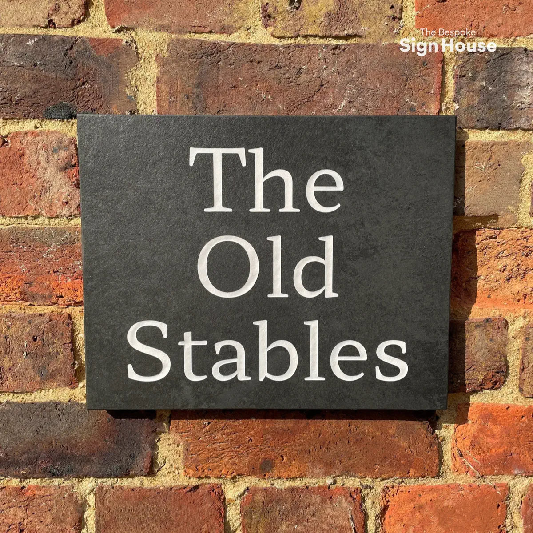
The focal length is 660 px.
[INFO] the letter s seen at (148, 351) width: 3 cm
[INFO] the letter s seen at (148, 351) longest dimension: 5 cm
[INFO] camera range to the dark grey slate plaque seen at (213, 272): 52 cm
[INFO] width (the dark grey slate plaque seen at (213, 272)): 28 cm
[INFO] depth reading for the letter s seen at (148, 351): 52 cm
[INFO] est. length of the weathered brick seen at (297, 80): 22 cm
